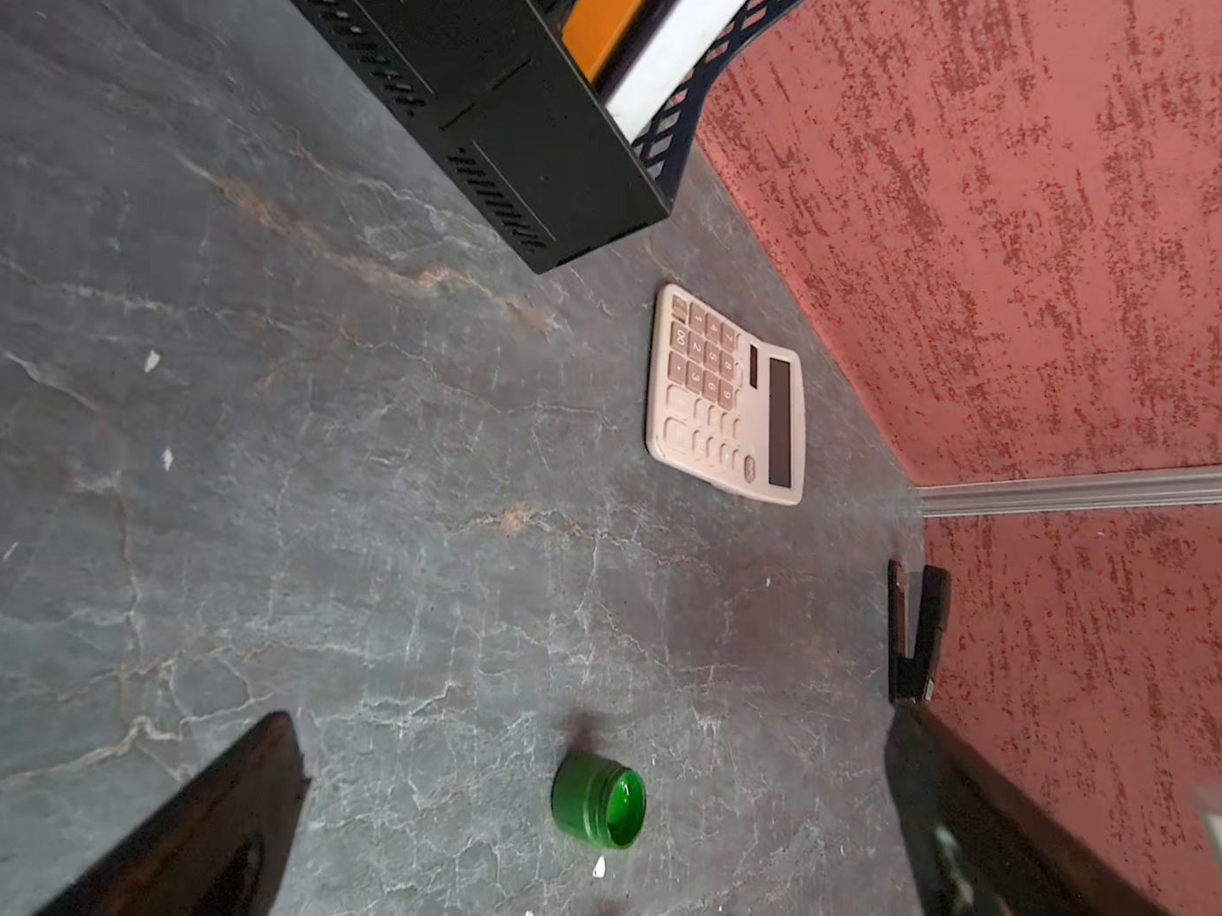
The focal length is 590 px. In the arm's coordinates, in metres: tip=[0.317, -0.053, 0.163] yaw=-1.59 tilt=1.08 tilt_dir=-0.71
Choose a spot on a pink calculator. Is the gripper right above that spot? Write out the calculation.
Pink calculator: at (728, 395)
Spot straight below the gripper: (237, 662)
Gap right in the picture ≈ 0.289 m
Gap up in the picture ≈ 0.142 m
Picture right, in the arm's axes = (cos(yaw), sin(yaw)) = (cos(-1.59), sin(-1.59)) = (-0.019, -1.000)
Picture up, in the arm's axes = (-sin(yaw), cos(yaw)) = (1.000, -0.019)
Move = gap right × picture right + gap up × picture up = 0.289 × (-0.019, -1.000) + 0.142 × (1.000, -0.019) = (0.137, -0.292) m
New position = tip + move = (0.317, -0.053) + (0.137, -0.292) = (0.454, -0.345) m
Distance to move = √(0.137² + (-0.292)²) = 0.323 m
Lined up (within 0.02 m)? 0.323 ≥ 0.02, so no
